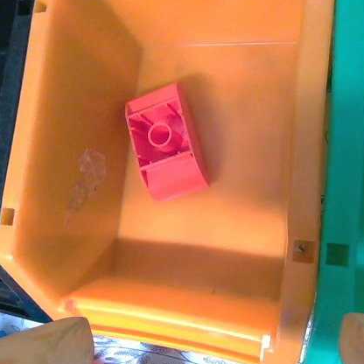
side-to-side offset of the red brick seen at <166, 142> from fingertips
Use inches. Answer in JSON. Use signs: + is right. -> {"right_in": -0.9}
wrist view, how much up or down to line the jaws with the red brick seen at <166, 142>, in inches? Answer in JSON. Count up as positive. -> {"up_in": 0.9}
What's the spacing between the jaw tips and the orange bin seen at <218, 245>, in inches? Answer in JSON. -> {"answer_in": 3.8}
